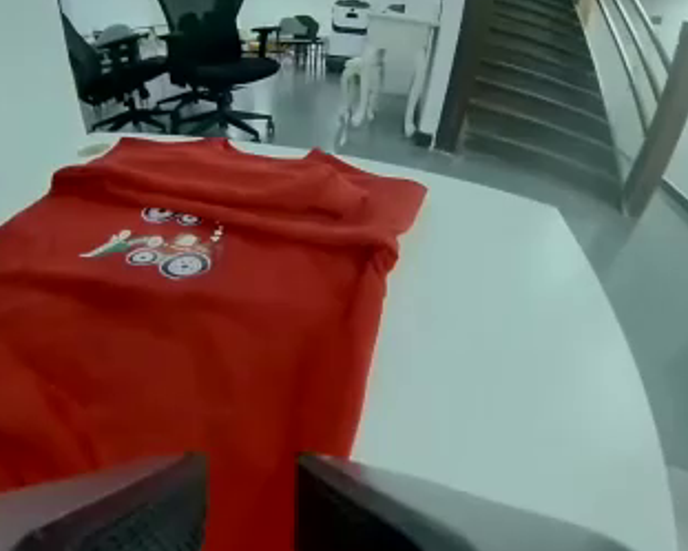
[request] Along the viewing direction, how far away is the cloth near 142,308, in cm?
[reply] Roughly 20 cm from the viewpoint.
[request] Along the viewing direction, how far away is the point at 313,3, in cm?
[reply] Roughly 477 cm from the viewpoint.
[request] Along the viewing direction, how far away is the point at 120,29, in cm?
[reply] Roughly 219 cm from the viewpoint.
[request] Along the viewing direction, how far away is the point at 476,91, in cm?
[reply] Roughly 233 cm from the viewpoint.
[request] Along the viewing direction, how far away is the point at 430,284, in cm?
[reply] Roughly 28 cm from the viewpoint.
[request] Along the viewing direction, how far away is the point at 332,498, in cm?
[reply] Roughly 8 cm from the viewpoint.
